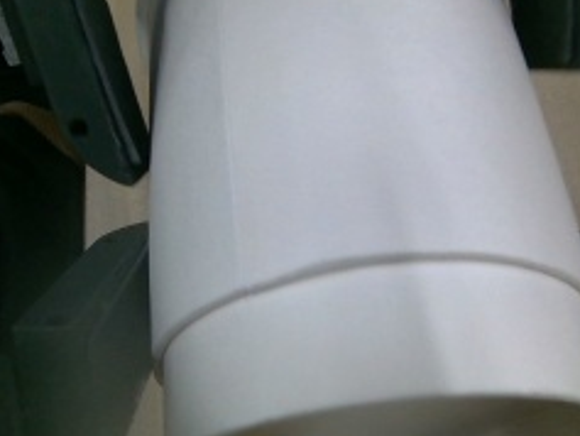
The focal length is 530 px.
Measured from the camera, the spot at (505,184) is 6.0 centimeters away.
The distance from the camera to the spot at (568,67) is 9.7 centimeters.
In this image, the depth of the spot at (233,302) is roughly 5.5 centimeters.
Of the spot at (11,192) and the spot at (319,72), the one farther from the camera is the spot at (11,192).
